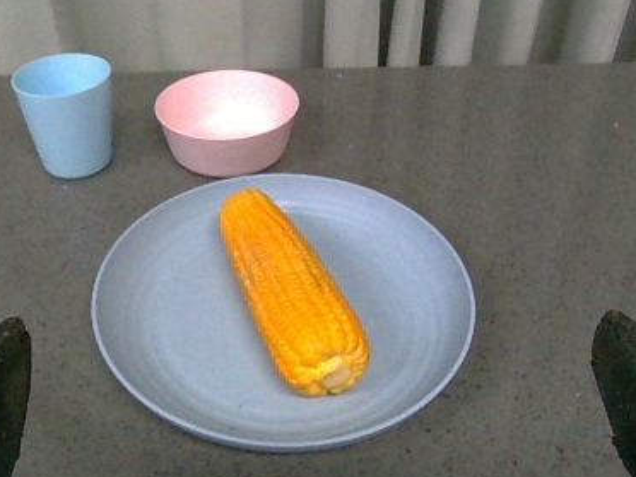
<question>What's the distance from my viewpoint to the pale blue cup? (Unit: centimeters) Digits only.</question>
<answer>50.8</answer>
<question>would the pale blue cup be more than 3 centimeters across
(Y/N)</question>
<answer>Y.</answer>
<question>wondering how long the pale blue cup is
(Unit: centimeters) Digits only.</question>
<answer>10.3</answer>
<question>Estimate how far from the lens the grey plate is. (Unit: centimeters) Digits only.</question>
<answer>40.4</answer>
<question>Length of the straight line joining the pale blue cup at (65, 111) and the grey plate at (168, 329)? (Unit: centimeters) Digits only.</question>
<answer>19.6</answer>
